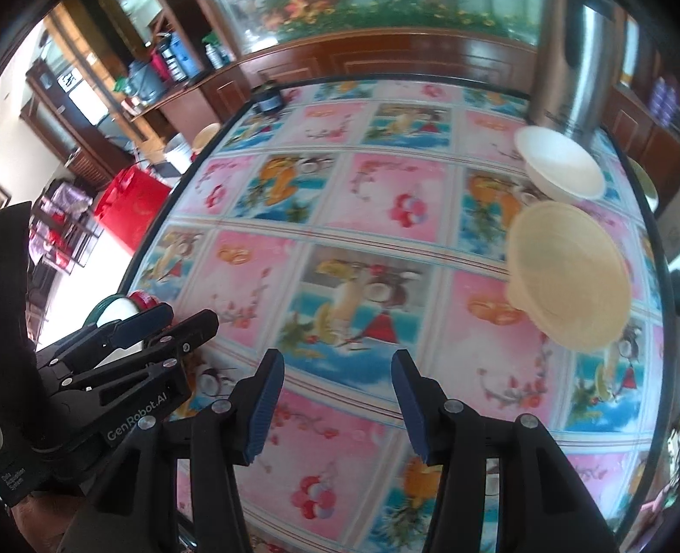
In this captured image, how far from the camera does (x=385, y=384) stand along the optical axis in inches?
8.09

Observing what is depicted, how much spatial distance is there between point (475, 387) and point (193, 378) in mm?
281

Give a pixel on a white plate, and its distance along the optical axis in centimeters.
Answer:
(118, 311), 22.1 centimeters

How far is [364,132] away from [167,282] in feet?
1.175

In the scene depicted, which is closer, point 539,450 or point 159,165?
point 539,450

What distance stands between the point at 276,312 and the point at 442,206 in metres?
0.207

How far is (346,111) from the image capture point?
1.288 feet

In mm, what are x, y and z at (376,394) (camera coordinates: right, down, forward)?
(30, 97, 204)

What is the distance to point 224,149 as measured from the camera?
438mm

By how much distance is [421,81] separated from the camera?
1.292ft

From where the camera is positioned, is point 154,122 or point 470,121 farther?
point 154,122

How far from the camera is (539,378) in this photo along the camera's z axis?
0.562 ft

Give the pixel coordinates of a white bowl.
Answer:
[560, 162]

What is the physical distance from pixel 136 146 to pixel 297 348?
2.572 m

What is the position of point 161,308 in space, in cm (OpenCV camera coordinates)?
(-12.9, 2.2, 16.1)

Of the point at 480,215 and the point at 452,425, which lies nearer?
the point at 452,425

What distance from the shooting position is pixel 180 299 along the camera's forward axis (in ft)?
0.982

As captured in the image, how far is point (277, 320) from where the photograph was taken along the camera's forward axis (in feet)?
0.834

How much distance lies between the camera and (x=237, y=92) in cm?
111.6
